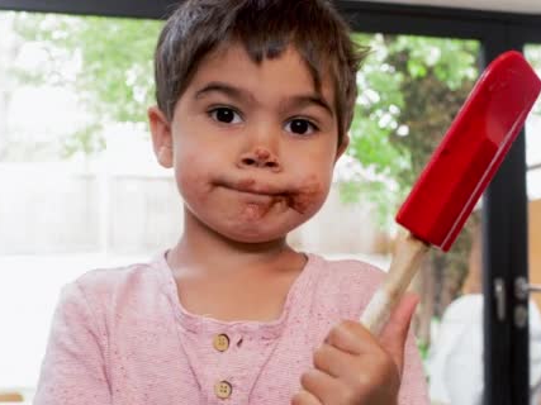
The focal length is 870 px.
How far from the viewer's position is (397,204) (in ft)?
9.94

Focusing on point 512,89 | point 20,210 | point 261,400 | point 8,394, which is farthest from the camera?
point 20,210

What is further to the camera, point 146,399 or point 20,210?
point 20,210

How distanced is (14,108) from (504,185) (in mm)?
1629

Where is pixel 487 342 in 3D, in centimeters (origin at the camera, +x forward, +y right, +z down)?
(295, 74, 48)

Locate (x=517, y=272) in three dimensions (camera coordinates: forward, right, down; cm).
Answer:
(296, 85, 24)

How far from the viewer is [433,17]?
9.58 ft

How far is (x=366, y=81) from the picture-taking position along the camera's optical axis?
302 centimetres

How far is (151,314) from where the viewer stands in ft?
3.04

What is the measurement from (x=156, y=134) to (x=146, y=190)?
69.6 inches

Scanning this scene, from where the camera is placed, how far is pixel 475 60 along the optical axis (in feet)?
9.89

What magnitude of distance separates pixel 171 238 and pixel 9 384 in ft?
2.17

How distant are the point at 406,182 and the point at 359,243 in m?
0.27

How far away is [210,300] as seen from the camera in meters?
0.93

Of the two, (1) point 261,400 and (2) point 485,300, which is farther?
(2) point 485,300

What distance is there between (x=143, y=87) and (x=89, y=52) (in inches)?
8.0

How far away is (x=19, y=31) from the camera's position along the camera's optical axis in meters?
2.65

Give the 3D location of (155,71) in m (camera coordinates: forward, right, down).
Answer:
(1.03, -0.14, -0.16)

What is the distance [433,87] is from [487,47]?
0.25 metres

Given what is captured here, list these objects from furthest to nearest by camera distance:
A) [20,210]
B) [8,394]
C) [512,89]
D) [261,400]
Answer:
[20,210] → [8,394] → [261,400] → [512,89]

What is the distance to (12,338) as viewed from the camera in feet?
8.63

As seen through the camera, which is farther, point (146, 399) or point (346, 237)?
point (346, 237)

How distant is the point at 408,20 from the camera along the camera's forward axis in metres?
2.89
